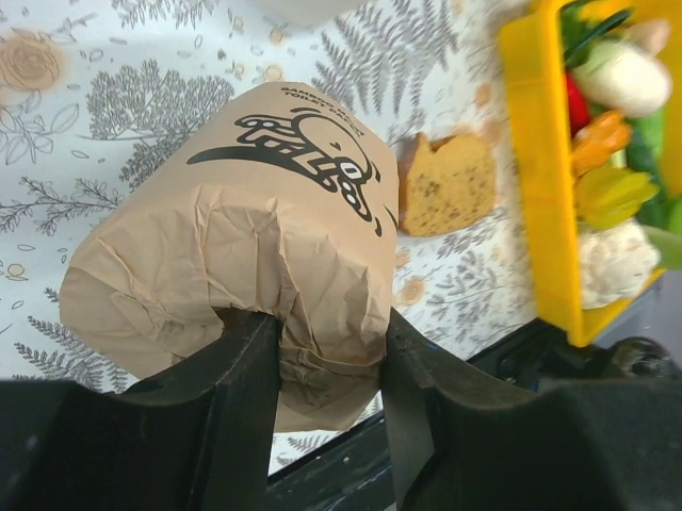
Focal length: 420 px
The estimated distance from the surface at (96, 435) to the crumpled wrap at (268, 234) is 7.4cm.
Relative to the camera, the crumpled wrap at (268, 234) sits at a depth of 10.9cm.
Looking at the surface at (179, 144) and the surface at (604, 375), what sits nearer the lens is the surface at (179, 144).
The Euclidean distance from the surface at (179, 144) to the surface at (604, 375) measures 49.1cm.
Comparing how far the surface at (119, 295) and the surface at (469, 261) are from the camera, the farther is the surface at (469, 261).
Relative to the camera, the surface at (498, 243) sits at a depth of 45.6cm.
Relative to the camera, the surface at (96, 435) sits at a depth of 3.8cm.
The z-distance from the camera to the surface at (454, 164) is 36.1cm.
